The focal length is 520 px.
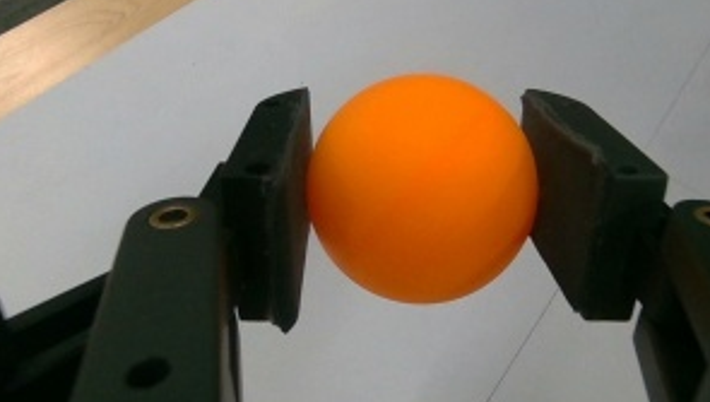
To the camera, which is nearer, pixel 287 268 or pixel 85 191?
pixel 287 268

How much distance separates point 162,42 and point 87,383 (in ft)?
1.091

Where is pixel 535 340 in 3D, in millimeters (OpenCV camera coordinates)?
(81, 62, 232)

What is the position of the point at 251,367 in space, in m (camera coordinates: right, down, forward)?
(-0.044, 0.070, 0.228)

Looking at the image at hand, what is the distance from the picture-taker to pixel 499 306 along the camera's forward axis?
24.0 centimetres

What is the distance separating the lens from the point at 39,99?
0.319 m

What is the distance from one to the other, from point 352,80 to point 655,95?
190mm

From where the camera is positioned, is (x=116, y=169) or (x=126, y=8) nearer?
(x=116, y=169)

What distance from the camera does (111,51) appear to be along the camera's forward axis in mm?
341

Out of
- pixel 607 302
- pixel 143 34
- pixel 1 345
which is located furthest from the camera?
pixel 143 34

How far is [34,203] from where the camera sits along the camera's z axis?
27.7 cm

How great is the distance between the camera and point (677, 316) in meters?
0.074

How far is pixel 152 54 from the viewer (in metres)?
0.340

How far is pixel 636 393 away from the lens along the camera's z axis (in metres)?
0.218

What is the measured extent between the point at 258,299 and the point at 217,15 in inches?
12.50

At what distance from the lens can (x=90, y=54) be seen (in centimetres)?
37.4

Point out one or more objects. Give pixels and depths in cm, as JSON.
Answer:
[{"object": "wooden strip", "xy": [54, 46], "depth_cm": 37.9}, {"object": "ball", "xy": [422, 205], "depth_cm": 8.9}]
